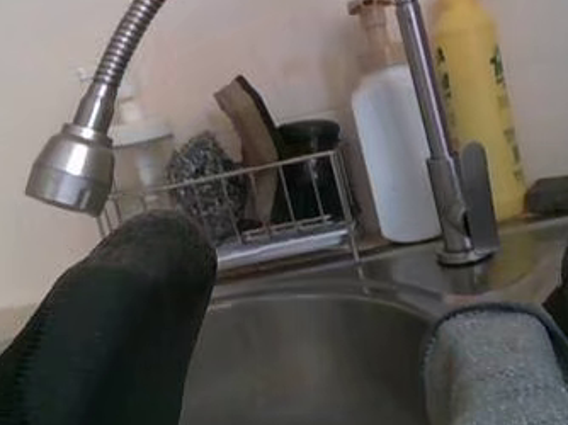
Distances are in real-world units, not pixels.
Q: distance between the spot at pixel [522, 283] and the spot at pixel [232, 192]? around 0.239 meters
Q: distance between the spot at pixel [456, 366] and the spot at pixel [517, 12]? around 0.332 meters
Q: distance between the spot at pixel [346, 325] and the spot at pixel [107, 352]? around 0.425 meters
